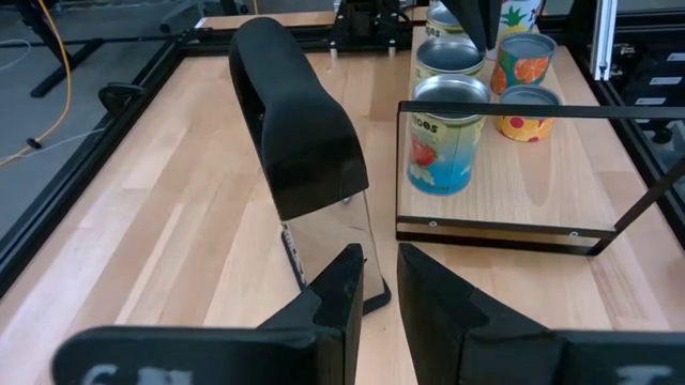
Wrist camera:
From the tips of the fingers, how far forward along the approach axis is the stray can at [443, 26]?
Around 33.2 centimetres

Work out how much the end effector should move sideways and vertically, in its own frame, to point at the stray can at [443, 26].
9.9 centimetres to the right / 10.3 centimetres up

